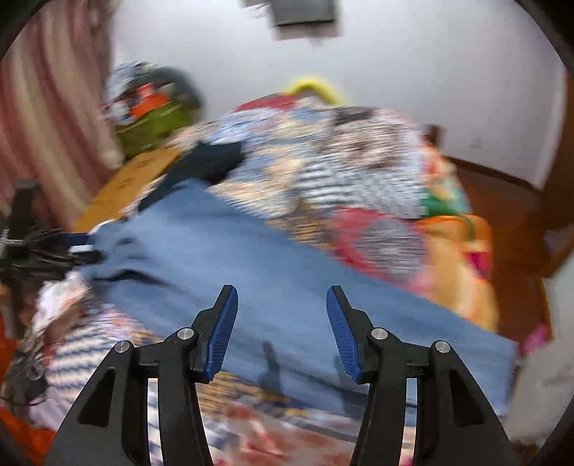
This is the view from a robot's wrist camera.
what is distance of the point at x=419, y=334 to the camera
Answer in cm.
Close to 19.9 centimeters.
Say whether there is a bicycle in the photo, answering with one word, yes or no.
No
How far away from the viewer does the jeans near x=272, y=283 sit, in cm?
24.3 centimeters, roughly.
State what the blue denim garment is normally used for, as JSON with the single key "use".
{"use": "wearing on the legs as clothing"}
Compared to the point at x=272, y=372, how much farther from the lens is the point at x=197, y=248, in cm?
The point at x=197, y=248 is 9.0 centimeters farther back.
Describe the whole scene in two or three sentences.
A pair of blue jeans is spread out across a bed with a colorful patterned cover, with a black cloth lying near it. Two dark gripper fingers reach in from the bottom of the view, and another dark device is visible at the left edge. Behind the bed are a pale wall, a reddish curtain on the left and a brown floor on the right.
